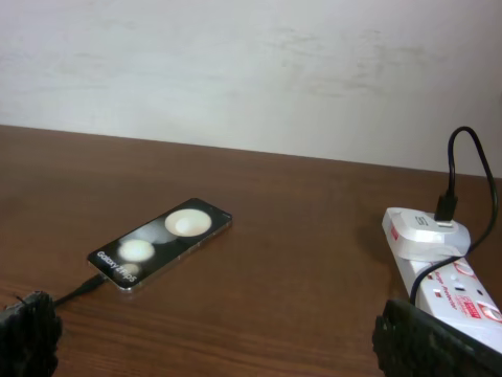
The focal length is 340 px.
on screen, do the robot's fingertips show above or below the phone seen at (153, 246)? Below
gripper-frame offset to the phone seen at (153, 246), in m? Left by 0.075 m, down by 0.139 m and forward by 0.236 m
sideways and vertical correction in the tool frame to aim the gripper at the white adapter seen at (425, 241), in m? Right by 0.196 m and down by 0.111 m
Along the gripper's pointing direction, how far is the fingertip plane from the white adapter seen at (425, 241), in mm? 204 mm
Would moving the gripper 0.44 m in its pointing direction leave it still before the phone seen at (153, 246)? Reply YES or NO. NO
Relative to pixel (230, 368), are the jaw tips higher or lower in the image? Higher
